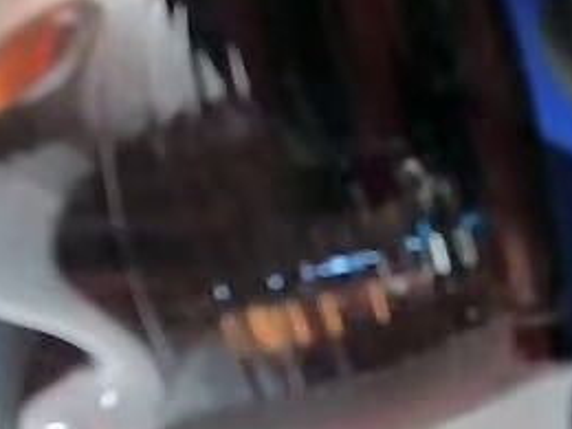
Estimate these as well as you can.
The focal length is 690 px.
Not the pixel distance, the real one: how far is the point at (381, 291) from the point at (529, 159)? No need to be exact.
Around 3 cm, point to point.
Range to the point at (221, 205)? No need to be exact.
Around 10 cm.
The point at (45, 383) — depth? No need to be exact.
11 cm or so.
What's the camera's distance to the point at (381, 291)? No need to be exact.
Roughly 10 cm from the viewpoint.
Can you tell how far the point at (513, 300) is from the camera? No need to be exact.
Depth: 9 cm.
